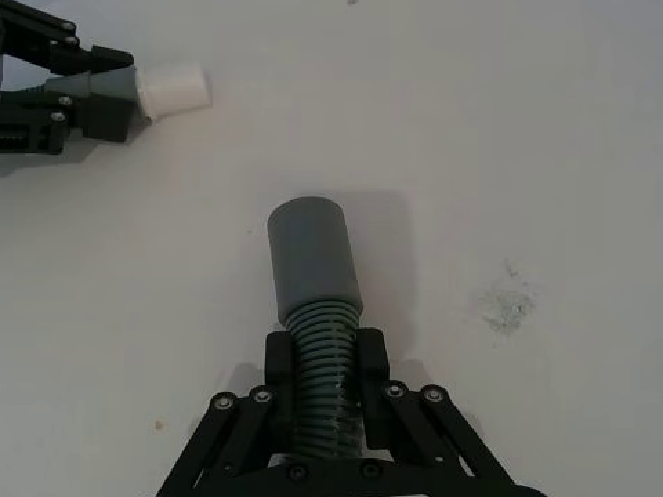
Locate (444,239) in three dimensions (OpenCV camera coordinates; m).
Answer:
(0.042, -0.003, 0.208)

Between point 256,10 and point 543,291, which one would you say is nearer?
point 543,291

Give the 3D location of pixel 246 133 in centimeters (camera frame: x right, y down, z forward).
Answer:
(-3.8, -5.1, 24.0)

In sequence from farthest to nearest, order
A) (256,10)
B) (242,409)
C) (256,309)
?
(256,10) > (256,309) > (242,409)

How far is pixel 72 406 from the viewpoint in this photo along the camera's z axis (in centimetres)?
18.3

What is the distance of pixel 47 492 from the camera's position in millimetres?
170

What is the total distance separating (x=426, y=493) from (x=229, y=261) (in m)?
0.12

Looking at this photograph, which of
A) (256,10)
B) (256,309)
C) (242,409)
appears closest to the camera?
(242,409)

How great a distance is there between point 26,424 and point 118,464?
3.7cm

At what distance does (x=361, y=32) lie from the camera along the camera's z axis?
26.8 cm

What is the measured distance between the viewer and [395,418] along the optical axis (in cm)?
14.3

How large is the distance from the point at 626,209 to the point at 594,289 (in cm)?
3.7

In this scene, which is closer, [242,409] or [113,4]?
[242,409]

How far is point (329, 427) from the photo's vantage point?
154mm

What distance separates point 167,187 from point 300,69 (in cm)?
8.7

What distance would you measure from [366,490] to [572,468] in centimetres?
9.3

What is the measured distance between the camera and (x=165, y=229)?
0.22 m

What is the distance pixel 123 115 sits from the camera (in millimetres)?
223

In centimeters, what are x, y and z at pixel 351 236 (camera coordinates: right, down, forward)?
(0.7, -0.5, 21.0)

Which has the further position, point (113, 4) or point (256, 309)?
point (113, 4)

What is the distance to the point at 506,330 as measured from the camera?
19.2 centimetres

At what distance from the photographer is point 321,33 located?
26.9 centimetres

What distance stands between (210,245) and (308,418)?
86mm
